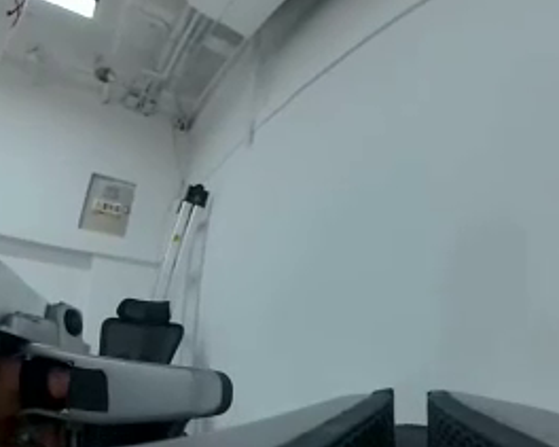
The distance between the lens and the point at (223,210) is 222.7 centimeters.
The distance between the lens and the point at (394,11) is 113.3 centimeters.
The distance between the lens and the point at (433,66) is 88.4 centimeters.
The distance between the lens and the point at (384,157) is 98.8 centimeters.
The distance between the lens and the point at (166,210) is 348.0 centimeters.
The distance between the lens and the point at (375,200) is 97.9 centimeters.
